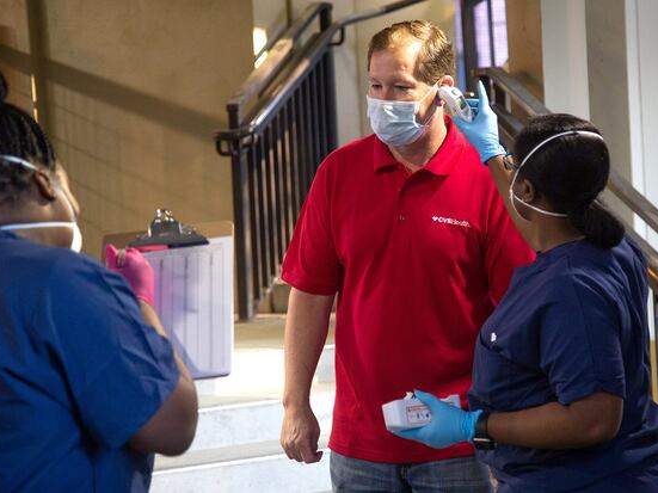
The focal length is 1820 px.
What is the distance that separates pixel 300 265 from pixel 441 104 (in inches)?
17.8

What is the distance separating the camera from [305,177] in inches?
368

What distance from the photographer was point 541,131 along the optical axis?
317cm

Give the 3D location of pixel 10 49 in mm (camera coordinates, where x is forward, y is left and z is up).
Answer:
(10553, 1848, 1142)

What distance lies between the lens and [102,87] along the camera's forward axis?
1039 cm

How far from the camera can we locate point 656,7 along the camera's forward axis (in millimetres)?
7253

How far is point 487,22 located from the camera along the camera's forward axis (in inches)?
396

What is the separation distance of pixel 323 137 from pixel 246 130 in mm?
1362

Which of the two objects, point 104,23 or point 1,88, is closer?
point 1,88

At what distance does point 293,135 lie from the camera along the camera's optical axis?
914 cm

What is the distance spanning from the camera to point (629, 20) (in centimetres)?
713

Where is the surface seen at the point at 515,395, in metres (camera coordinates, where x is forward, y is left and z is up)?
(3.07, -0.31, -0.25)

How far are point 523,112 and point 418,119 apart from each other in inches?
137

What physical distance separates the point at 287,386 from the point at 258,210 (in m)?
4.93

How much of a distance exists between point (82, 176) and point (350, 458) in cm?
707

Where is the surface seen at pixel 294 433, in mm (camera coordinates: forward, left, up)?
(3776, 72, -389)

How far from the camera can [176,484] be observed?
607 cm

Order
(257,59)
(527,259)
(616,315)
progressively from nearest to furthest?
(616,315)
(527,259)
(257,59)

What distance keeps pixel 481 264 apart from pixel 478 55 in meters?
6.56

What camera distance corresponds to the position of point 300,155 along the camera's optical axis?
9.35 metres

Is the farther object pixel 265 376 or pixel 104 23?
pixel 104 23

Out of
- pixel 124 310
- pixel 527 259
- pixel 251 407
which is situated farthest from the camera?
pixel 251 407
